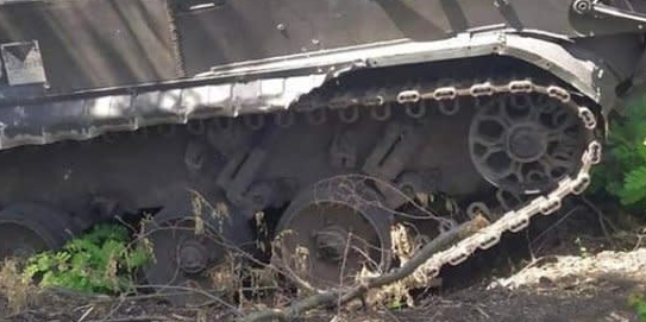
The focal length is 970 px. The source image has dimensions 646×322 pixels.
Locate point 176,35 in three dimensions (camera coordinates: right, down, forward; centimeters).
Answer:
(-100, -86, 659)

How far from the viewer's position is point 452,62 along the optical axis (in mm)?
6330

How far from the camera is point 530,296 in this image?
18.5 ft

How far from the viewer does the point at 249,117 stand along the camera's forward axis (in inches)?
263

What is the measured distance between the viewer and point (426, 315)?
17.4ft

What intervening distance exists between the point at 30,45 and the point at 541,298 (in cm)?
384

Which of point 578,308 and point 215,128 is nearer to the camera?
point 578,308

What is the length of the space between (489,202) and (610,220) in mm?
1026

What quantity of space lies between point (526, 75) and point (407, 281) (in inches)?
58.7

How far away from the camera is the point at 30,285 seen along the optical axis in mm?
5972

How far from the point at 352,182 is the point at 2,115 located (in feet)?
8.30

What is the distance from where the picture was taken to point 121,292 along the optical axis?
6.27 m

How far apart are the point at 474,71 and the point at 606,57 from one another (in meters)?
0.90

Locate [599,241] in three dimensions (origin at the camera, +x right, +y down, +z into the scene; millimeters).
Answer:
(1953, 572, 7021)

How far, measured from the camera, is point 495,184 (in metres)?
6.37

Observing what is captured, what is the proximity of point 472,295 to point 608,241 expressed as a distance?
1603mm

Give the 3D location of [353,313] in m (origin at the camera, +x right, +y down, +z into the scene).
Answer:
(0.17, 0.84, 5.38)

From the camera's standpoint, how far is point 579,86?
5923 mm

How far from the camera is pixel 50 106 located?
22.4 feet

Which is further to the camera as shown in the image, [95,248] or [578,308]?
[95,248]
